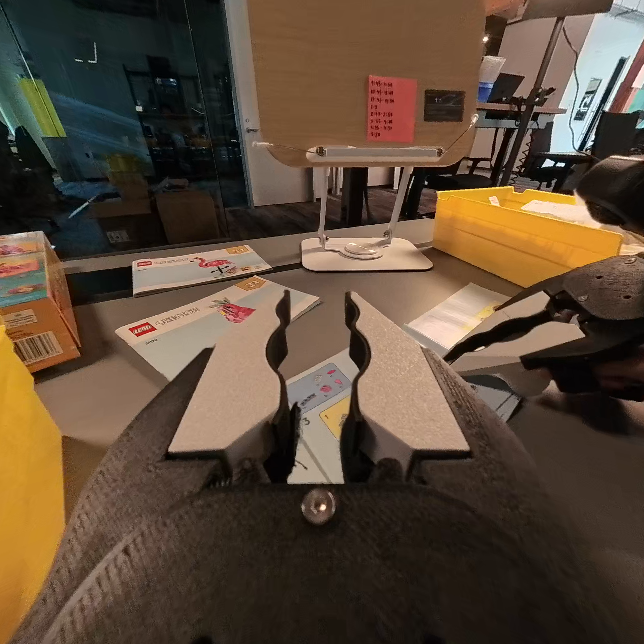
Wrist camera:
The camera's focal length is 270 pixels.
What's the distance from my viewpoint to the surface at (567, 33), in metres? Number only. 4.14
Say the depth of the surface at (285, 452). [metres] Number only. 0.19
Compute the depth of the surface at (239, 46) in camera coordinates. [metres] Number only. 2.94
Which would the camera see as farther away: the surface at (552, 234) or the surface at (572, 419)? surface at (552, 234)
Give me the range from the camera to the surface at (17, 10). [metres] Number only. 3.04
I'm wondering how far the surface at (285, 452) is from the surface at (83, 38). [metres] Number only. 5.48
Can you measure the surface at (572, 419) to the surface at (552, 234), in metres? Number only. 0.25
